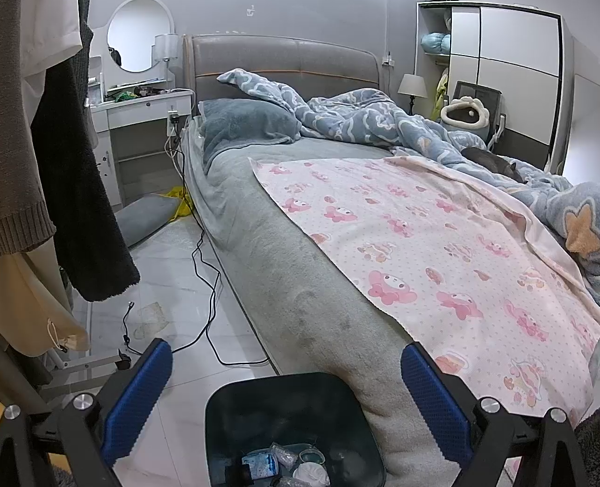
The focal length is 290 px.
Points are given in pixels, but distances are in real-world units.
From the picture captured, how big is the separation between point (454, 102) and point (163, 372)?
2482 mm

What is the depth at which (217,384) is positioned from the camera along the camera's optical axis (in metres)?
0.655

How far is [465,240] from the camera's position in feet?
1.493

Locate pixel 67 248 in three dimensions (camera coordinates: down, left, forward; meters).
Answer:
(0.002, 0.458, 0.431)

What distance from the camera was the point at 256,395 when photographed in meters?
0.382

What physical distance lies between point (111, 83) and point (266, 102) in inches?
41.57

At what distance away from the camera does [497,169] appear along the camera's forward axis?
0.903 metres

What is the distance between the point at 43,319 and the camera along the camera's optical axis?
13.12 inches

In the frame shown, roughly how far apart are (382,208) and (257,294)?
327mm

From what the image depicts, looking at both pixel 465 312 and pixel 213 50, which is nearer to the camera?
pixel 465 312

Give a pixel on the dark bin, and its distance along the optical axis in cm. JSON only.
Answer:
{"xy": [239, 400], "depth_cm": 37.2}

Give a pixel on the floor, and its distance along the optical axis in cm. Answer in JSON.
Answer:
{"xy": [175, 279], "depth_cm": 101.0}

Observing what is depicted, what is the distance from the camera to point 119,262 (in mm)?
505

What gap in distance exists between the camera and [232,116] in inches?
41.96

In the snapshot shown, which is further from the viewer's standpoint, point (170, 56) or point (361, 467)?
point (170, 56)

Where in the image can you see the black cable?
(212,298)

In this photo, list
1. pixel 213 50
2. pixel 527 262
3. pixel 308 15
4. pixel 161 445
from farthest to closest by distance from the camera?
pixel 308 15 > pixel 213 50 > pixel 161 445 > pixel 527 262

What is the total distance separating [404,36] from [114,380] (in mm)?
3072

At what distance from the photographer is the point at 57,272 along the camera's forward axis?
365 mm

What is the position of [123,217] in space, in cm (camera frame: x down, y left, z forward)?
(-13.8, 85.6, 120.8)

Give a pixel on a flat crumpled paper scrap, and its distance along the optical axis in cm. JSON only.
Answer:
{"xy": [153, 317], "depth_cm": 83.4}
